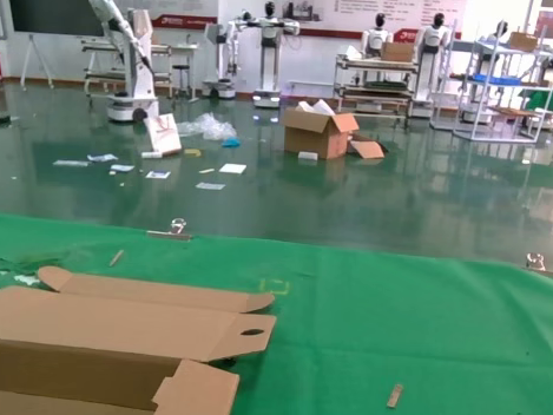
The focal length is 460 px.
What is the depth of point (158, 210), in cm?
285.0
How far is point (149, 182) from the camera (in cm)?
328.9
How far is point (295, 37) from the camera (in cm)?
548.6
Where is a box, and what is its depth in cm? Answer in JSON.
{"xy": [316, 133], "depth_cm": 401.1}
